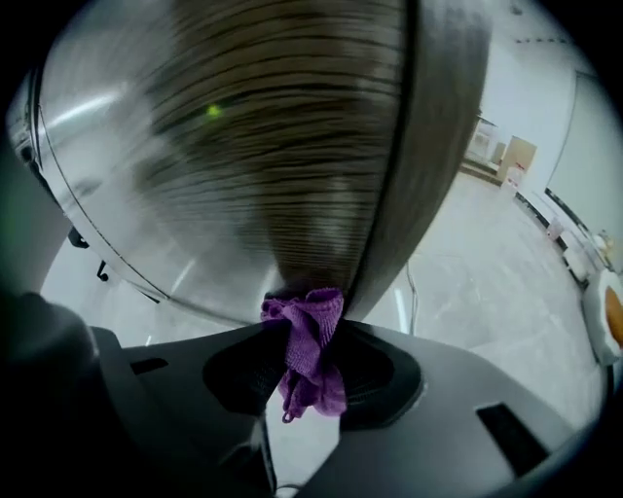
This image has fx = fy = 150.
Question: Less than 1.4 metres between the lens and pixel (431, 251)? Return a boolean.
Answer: true

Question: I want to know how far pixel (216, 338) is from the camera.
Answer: I'd estimate 5.7 centimetres.

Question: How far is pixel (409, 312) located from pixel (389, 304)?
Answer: Roughly 7.0 centimetres in a straight line.

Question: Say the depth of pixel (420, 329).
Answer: Depth: 36.9 centimetres.

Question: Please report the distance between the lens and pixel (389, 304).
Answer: 44.3 centimetres.

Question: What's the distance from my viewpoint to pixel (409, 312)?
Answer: Estimated at 41.0 centimetres.

